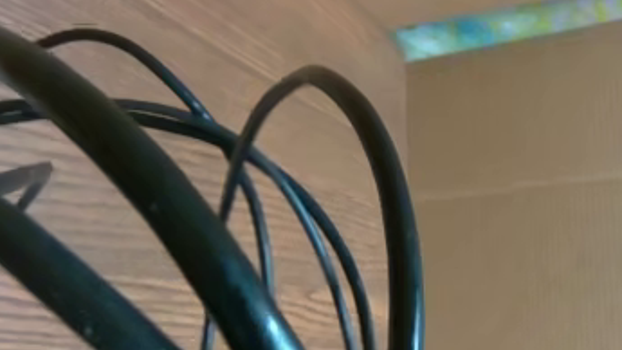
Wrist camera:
<question>Report the point-to-point distance between the cardboard wall at pixel x=595, y=307 and point x=552, y=228. (Unit: centimetres)</question>
<answer>about 11 cm</answer>
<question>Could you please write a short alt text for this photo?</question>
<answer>Looping black cables in front of a wood-grain surface, beside a plain brown cardboard panel.</answer>
<question>What's the z-distance of the cardboard wall at pixel x=595, y=307 from the camera? (Unit: centimetres)</question>
<answer>about 67 cm</answer>
<question>Compute the depth of point x=565, y=58 in camera coordinates. (Unit: centimetres)</question>
<answer>about 76 cm</answer>
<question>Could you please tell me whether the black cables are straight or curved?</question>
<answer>The black cables are curved, with several bending into loops.</answer>
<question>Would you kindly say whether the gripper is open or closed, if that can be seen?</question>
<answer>It can't be clearly determined.</answer>
